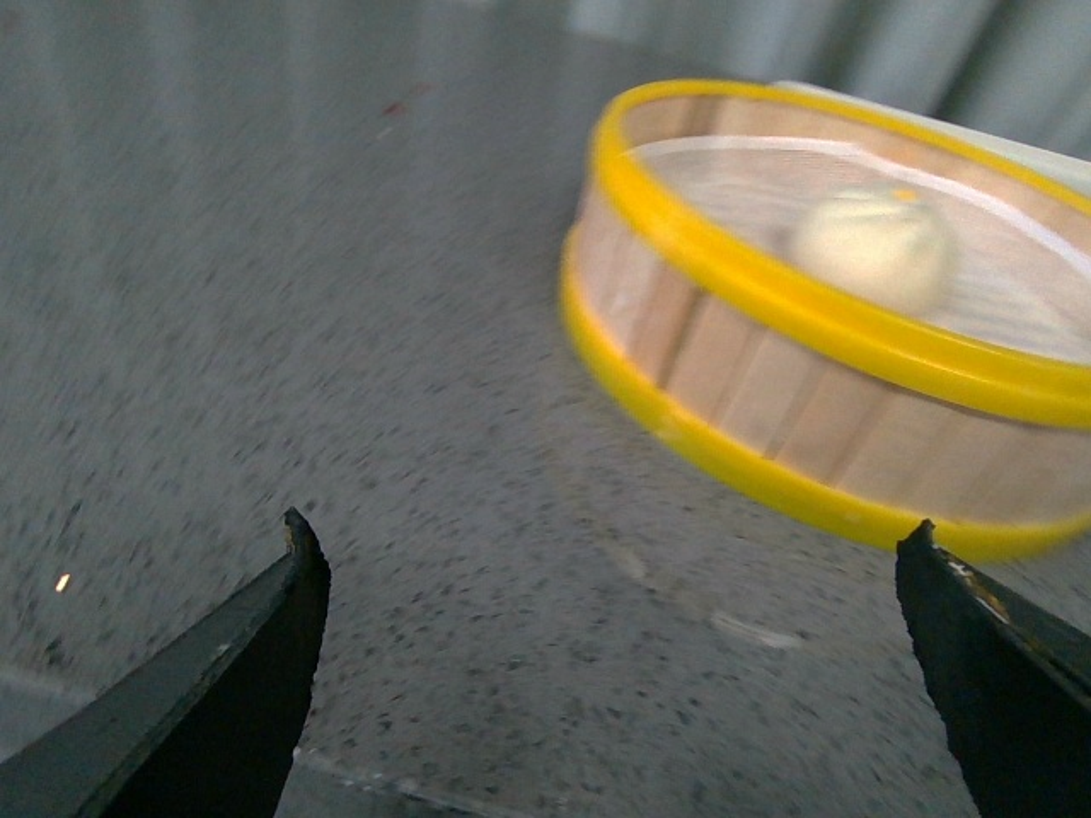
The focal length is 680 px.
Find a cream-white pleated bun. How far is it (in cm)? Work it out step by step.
Location: (877, 242)
Opposite edges: (809, 210), (954, 271)
Apparent span = sqrt((954 - 809)^2 + (271 - 210)^2) = 157 px
Physical span ≈ 5.4 cm
Depth = focal length * physical span / apparent span = 680 * 5.4 / 157 = 23.4 cm
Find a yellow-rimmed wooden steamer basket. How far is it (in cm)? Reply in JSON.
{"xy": [865, 418], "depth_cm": 17.1}
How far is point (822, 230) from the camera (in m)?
0.241
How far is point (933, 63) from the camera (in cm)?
61.4
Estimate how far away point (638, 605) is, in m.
0.163
